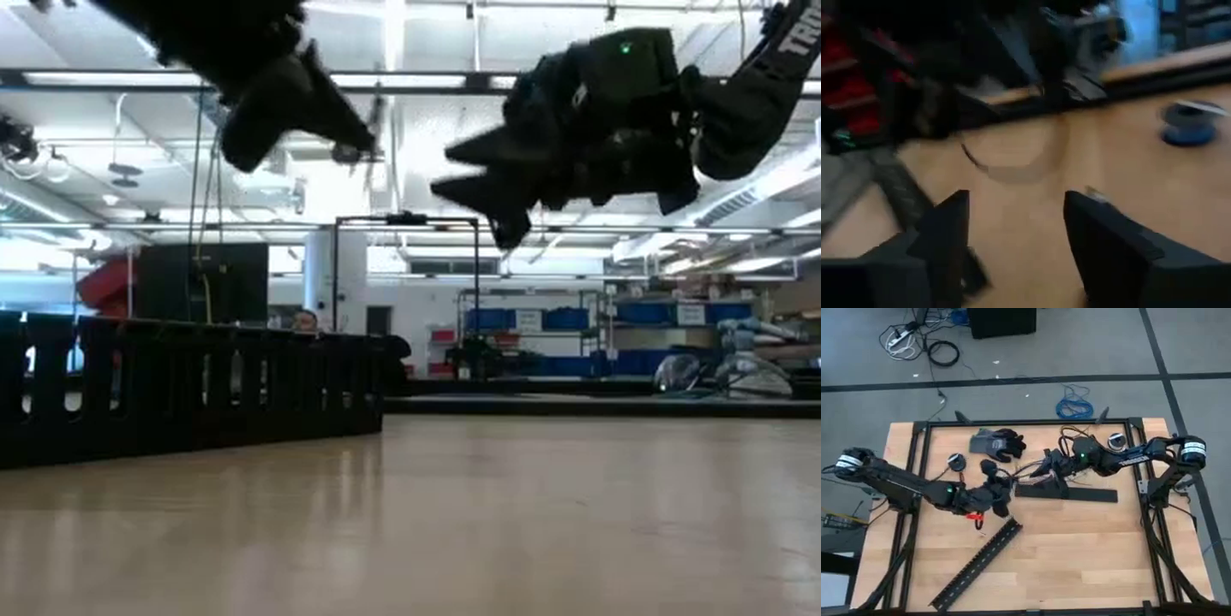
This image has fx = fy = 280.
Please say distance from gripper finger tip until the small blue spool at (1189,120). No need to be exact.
It measures 341 mm.

